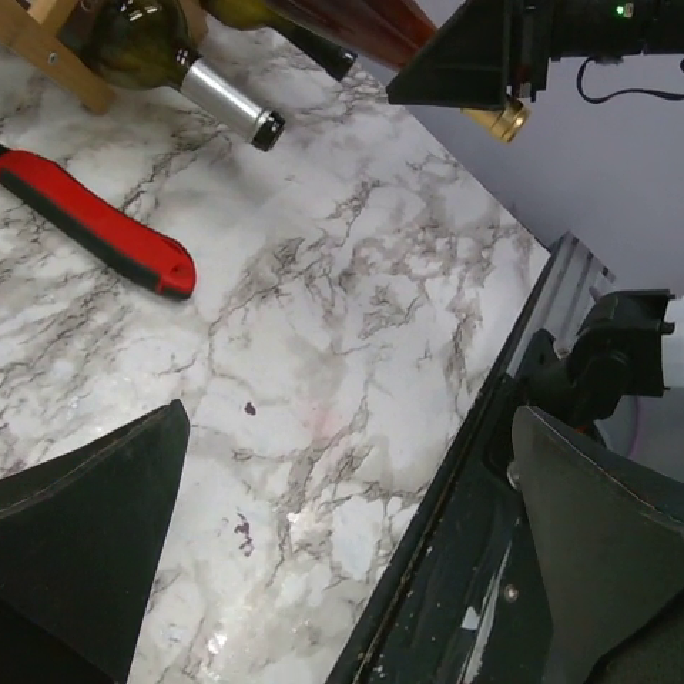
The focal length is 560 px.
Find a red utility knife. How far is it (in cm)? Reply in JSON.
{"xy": [151, 260], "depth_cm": 36.4}
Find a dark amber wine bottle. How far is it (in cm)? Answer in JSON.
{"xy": [138, 49], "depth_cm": 35.3}
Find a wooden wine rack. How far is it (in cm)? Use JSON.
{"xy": [29, 32], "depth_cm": 28.4}
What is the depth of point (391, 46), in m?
0.364
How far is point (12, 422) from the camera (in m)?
0.296
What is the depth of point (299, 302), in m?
0.444
